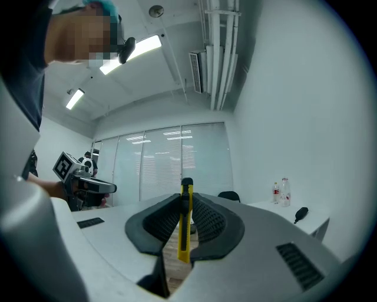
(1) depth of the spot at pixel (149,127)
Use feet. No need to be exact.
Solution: approx. 8 ft
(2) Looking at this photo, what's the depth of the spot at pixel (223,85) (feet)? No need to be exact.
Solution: approx. 5 ft
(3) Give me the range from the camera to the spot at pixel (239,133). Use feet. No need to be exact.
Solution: approx. 6 ft
